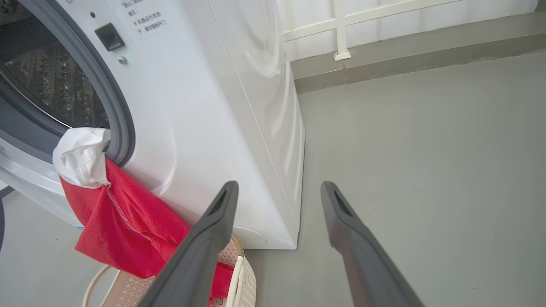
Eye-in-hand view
[request] What distance separates the surface at [309, 48] from the camera (centimeters)? Format: JSON
[reply] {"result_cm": 105}
[request] Can you see whether the surface at [353, 121] or the surface at [396, 236] is farther from the camera? Format: JSON
[reply] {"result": "surface at [353, 121]"}
[request] camera distance: the surface at [385, 224] less than the surface at [137, 236]? Format: JSON
[reply] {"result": false}
[request] Between the surface at [137, 236] and the surface at [287, 236], what's the distance (centimeters)? Format: JSON
[reply] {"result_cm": 28}
[request] How far does the camera sit from the surface at [479, 68] (centimeters)? Format: JSON
[reply] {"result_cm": 75}
[request] Based on this photo, what's the distance between the surface at [309, 48] and the surface at [385, 224] (centimeters)? Format: JSON
[reply] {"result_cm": 95}
[request] What's the distance between the surface at [396, 236] and the surface at [353, 121] (centimeters)? Format: JSON
[reply] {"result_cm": 44}
[request] Camera distance of the surface at [287, 236] (centimeters)? Format: JSON
[reply] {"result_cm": 40}
